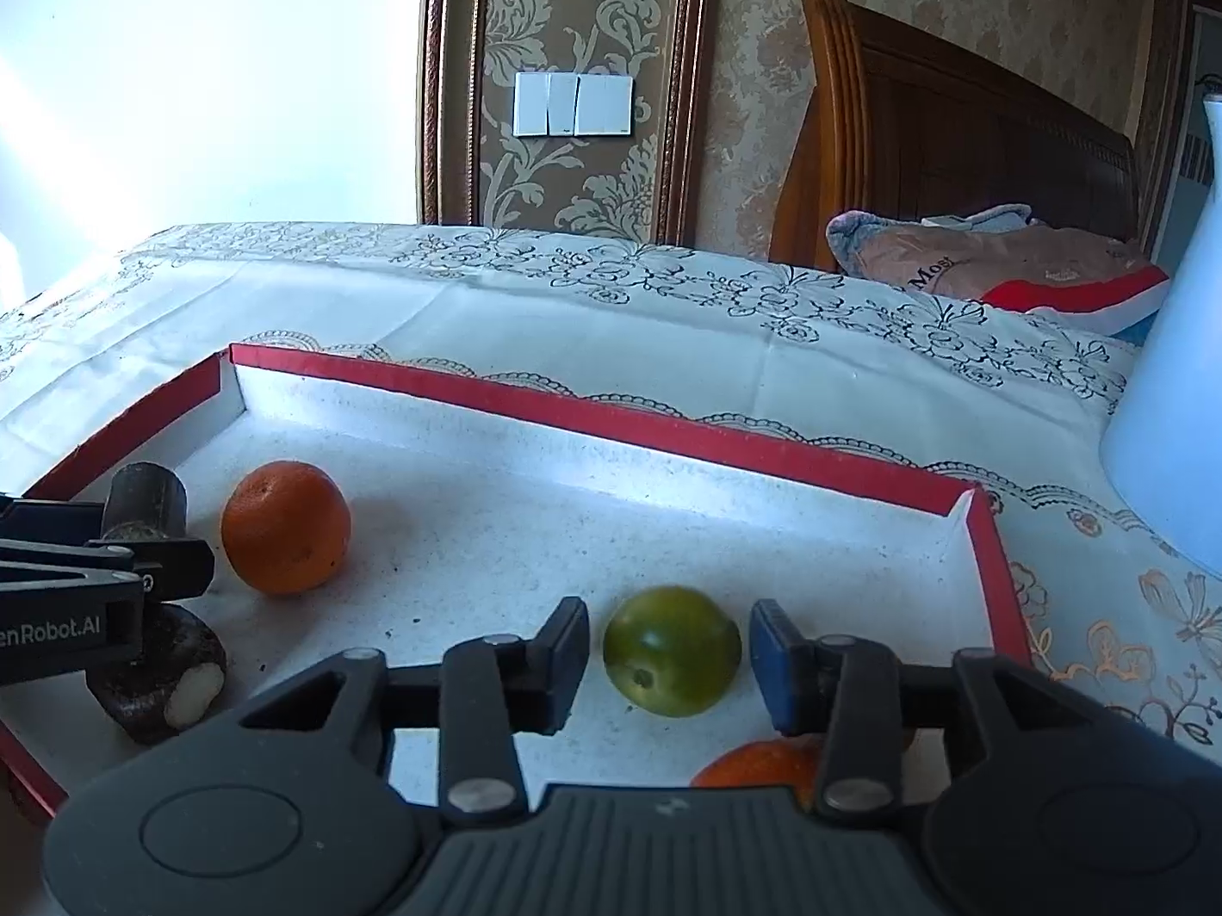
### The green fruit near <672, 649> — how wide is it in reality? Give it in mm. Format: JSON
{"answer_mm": 33}

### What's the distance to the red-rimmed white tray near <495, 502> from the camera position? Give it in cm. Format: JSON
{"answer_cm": 22.0}

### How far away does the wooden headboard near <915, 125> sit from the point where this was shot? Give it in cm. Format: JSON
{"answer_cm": 104.0}

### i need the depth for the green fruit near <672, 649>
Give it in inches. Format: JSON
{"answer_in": 5.7}

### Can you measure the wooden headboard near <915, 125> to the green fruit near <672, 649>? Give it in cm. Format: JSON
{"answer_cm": 121.4}

